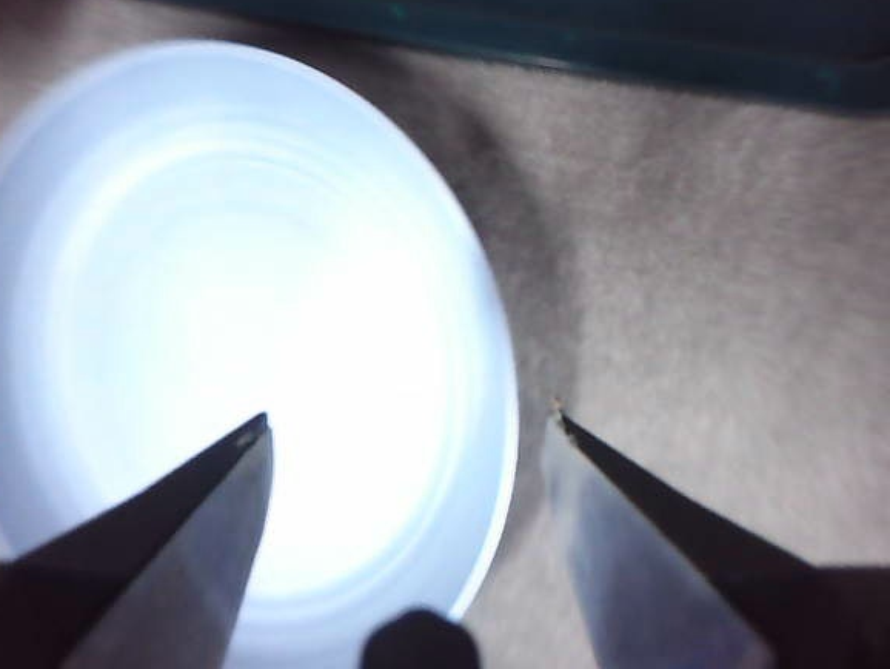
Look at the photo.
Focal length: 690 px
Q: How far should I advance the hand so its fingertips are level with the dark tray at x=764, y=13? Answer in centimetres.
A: 7.7cm
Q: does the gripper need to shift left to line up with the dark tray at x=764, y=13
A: No
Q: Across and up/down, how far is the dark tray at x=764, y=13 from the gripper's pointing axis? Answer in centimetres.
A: Right by 8.4cm and up by 7.5cm
